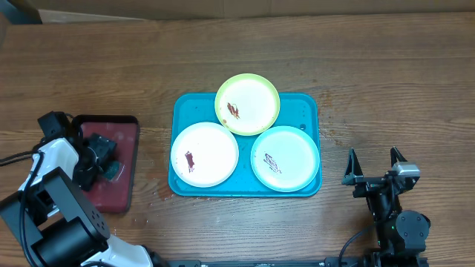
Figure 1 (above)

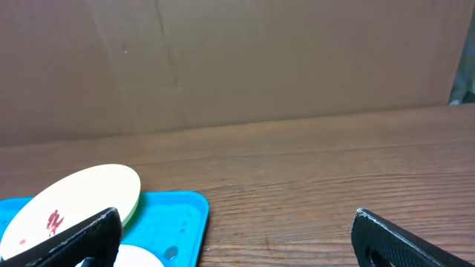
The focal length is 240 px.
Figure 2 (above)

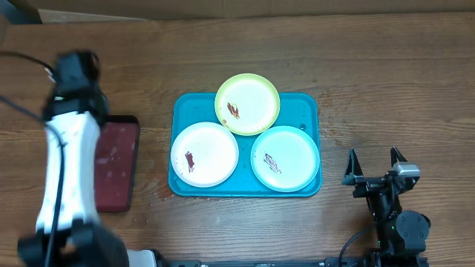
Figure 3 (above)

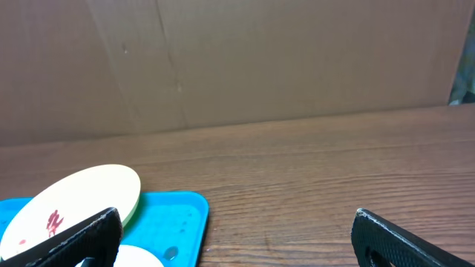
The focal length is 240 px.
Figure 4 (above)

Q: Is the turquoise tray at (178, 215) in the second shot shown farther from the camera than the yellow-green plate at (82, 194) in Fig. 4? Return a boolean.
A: false
